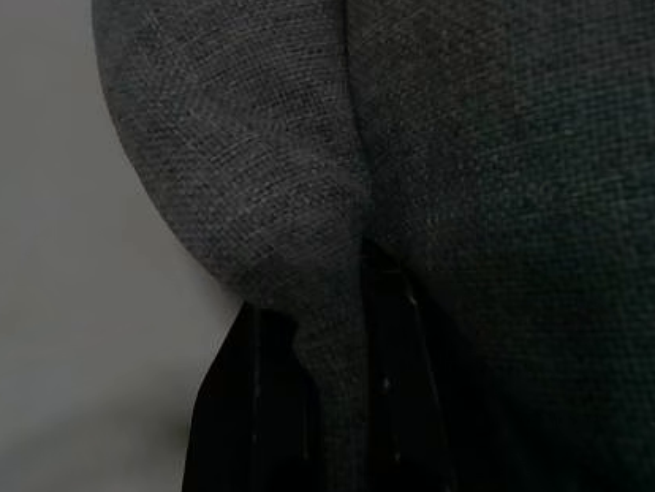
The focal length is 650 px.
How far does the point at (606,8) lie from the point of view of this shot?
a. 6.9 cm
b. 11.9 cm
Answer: a. 6.9 cm
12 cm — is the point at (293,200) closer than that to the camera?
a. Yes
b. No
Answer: a. Yes
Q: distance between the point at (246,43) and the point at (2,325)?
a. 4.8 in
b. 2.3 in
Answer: a. 4.8 in
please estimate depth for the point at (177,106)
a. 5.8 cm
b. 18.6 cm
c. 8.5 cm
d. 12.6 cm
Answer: c. 8.5 cm
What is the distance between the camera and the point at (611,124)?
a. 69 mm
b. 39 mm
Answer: a. 69 mm
